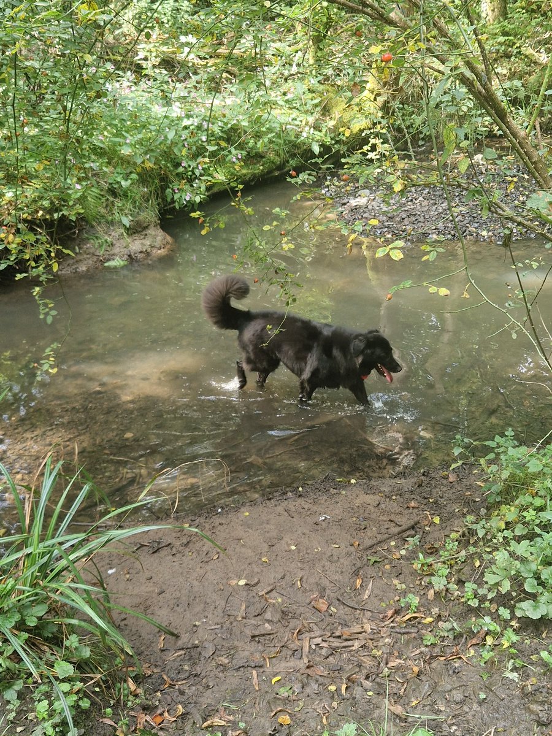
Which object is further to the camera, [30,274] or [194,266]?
[194,266]

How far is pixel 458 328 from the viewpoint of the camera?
7.39 m

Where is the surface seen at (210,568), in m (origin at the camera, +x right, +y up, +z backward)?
(-0.43, -1.32, -3.74)

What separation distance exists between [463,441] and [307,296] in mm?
3982

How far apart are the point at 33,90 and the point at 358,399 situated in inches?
159

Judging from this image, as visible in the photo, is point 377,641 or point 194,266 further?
point 194,266

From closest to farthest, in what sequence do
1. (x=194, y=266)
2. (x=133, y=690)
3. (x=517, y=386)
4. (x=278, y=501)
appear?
1. (x=133, y=690)
2. (x=278, y=501)
3. (x=517, y=386)
4. (x=194, y=266)

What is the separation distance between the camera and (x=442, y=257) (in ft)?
31.7

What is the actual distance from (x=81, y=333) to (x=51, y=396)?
1602 millimetres

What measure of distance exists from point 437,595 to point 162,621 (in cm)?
160

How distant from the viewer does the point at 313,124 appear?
41.7ft

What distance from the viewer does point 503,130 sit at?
10.8 ft

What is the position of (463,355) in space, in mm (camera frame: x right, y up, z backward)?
(2217, 149, -6742)

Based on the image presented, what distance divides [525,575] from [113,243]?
27.5 ft

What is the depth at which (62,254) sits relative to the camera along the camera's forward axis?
9.08 metres

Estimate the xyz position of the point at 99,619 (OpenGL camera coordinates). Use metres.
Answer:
(-0.80, -1.13, -2.56)

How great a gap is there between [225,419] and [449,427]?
7.27 feet

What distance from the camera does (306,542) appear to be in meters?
3.91

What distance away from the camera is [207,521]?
14.3ft

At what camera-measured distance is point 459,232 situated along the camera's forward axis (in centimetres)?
294

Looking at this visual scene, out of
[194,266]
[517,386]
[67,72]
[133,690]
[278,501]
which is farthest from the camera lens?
[194,266]

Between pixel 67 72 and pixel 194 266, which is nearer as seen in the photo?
pixel 67 72

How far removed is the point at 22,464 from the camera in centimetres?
504
